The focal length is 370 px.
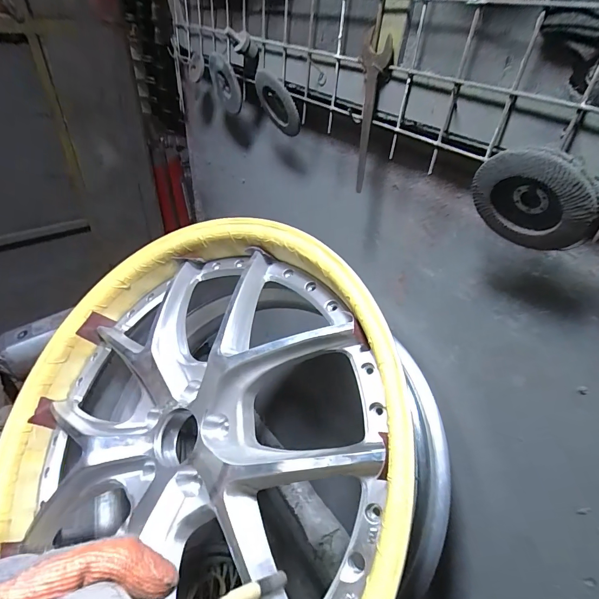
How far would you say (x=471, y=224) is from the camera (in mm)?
424

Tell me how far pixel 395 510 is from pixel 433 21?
1.413 feet

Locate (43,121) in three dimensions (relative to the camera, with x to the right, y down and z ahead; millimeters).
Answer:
(-777, -540, 1111)

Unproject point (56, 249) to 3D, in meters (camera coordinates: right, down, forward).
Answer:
(-0.884, -0.182, 1.335)

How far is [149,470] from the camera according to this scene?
41.4 centimetres

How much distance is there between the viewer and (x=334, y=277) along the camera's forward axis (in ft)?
1.185

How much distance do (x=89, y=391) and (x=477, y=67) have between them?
63.6cm

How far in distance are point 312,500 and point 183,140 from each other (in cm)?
203.0

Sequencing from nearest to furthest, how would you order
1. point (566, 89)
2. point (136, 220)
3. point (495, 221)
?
point (566, 89) < point (495, 221) < point (136, 220)

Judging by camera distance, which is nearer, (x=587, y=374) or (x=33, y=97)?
(x=587, y=374)

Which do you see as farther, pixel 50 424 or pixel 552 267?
pixel 50 424

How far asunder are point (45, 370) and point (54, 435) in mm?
89

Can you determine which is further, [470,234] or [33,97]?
[33,97]

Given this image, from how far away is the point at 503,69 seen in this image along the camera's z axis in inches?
12.69

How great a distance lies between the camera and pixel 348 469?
0.310 meters

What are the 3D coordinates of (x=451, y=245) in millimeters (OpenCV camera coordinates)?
(188, -67, 454)

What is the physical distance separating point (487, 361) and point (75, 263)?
144.3 cm

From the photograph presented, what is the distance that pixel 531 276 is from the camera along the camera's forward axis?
0.393 m

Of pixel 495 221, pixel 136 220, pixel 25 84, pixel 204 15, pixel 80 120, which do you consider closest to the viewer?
pixel 495 221

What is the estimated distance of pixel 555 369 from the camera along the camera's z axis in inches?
15.71

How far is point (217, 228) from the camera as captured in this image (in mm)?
469

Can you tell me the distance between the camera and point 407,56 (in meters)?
0.386

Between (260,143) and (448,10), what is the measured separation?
1.431ft
